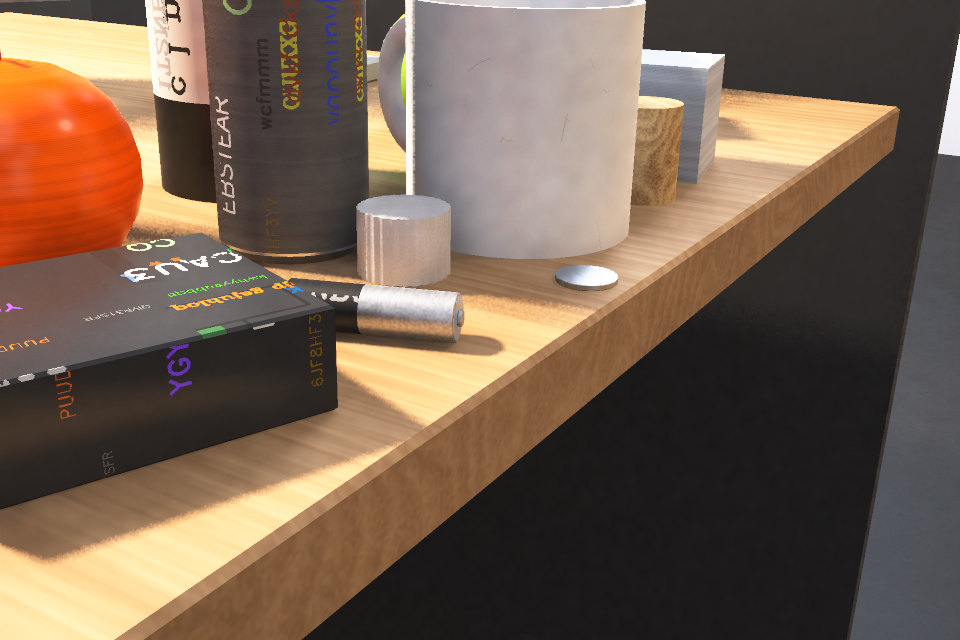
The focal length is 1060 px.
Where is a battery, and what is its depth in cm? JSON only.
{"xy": [390, 310], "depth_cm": 29.3}
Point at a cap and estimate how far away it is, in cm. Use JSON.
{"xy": [403, 240], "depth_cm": 33.6}
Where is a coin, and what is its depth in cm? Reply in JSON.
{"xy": [586, 278], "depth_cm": 34.7}
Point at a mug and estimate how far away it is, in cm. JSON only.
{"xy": [519, 119], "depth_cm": 35.3}
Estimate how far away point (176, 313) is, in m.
0.240
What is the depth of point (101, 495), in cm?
21.9
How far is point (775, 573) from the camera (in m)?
0.963
